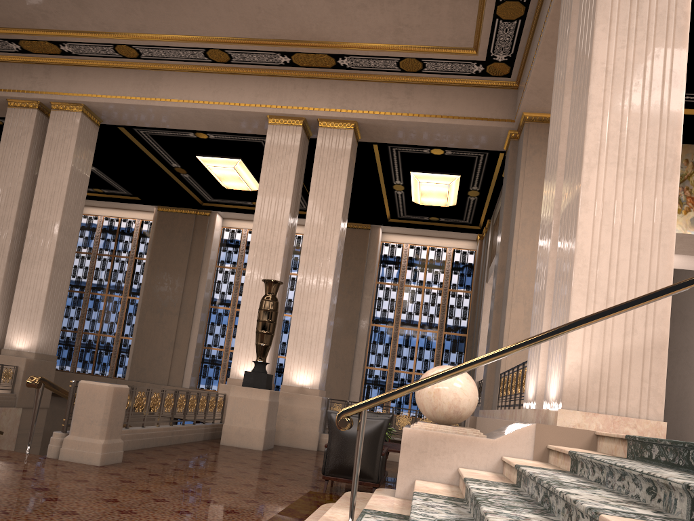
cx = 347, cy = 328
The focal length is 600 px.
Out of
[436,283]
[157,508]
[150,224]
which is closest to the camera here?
[157,508]

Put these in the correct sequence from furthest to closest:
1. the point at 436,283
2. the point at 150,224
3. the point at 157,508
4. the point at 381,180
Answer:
the point at 150,224, the point at 436,283, the point at 381,180, the point at 157,508

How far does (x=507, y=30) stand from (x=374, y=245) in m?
9.07

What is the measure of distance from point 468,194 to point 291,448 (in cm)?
826

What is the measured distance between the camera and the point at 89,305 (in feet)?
65.2

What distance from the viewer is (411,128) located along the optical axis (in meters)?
11.7

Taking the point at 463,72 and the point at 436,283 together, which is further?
the point at 436,283

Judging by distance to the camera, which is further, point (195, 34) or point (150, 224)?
point (150, 224)

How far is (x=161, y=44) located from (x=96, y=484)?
9.52 m

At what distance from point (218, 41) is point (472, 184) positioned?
21.8 ft

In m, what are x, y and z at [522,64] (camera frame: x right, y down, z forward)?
(3.10, -4.67, 10.56)

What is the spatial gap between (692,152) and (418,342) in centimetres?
925

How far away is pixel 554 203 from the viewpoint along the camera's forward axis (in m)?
5.59

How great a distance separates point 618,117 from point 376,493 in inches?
134

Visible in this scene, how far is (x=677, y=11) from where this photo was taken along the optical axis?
461cm

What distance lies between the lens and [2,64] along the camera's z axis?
1273 cm

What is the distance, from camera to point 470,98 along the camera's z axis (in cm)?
1129

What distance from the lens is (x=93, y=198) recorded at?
1951cm

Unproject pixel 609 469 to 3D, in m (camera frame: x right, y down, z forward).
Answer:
(1.25, 0.67, 2.85)

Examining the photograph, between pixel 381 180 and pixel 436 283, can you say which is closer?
pixel 381 180

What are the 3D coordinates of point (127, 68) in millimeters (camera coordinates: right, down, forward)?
(-4539, -5367, 12324)

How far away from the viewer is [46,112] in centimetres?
1295

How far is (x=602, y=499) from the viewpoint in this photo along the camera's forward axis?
2.30 meters
